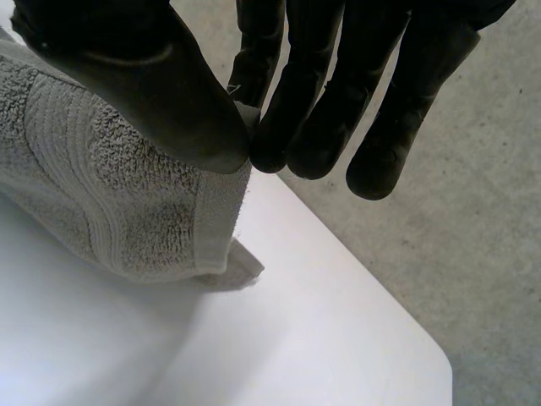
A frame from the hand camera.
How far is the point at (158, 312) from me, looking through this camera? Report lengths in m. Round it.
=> I'd estimate 0.35 m.
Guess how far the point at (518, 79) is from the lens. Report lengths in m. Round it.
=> About 0.58 m.
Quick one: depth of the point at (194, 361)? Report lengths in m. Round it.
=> Roughly 0.33 m.
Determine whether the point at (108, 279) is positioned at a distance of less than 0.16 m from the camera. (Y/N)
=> N
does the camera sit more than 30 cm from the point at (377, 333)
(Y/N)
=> Y
